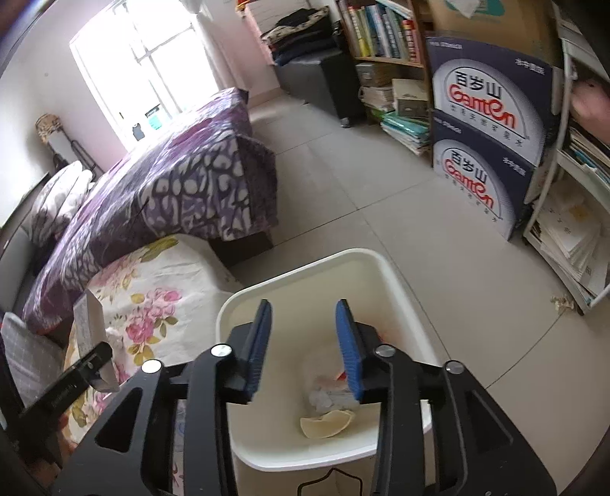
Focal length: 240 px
- Out of the spot at pixel 152,179 and the spot at pixel 153,296, which one is the farther away? Answer in JSON.
- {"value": "spot at pixel 152,179"}
- What distance separates the spot at pixel 149,218 from the camera, in centimeters? Answer in JSON.
- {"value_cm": 47.8}
- The spot at pixel 473,278: less than 22 centimetres from camera? Answer in JSON.
- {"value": false}
- What's the distance from my viewpoint to the spot at pixel 366,98, in centimeters? Answer in JSON.
- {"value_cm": 87.0}
